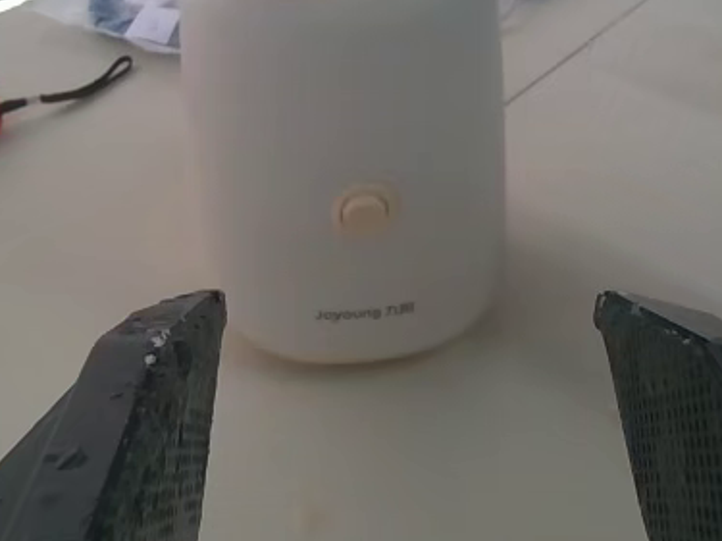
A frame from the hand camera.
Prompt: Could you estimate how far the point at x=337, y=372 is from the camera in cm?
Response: 31.0 centimetres

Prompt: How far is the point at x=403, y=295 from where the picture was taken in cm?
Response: 29.8 centimetres

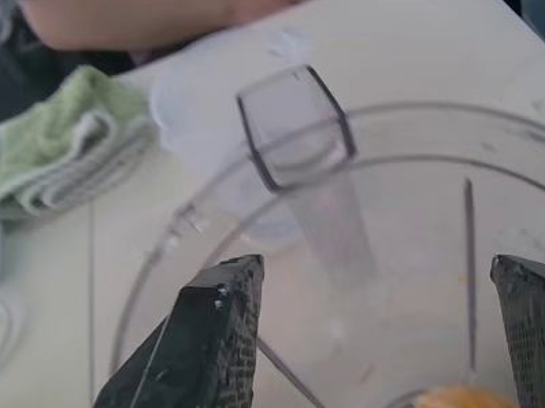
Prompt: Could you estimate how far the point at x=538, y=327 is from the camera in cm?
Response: 7.8 centimetres

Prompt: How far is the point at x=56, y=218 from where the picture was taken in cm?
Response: 45.7 centimetres

